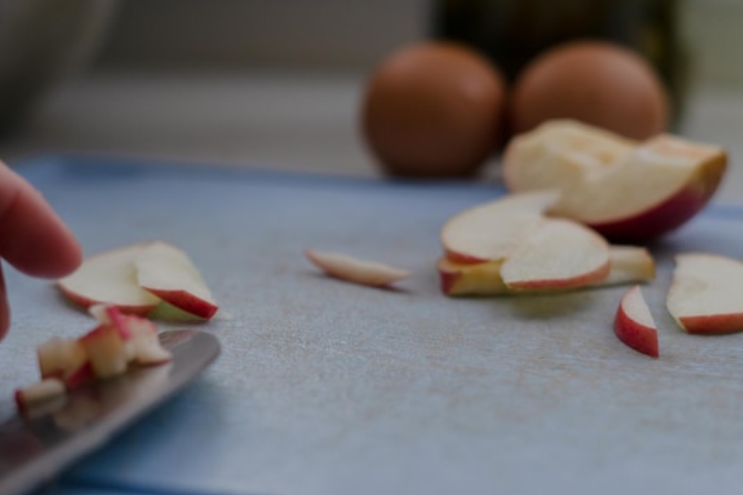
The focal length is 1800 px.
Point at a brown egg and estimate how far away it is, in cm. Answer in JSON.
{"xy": [592, 90], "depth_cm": 67.2}
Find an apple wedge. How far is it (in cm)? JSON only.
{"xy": [616, 178], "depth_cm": 57.0}
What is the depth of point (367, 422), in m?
0.43
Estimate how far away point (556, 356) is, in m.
0.47
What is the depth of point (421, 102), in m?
0.68
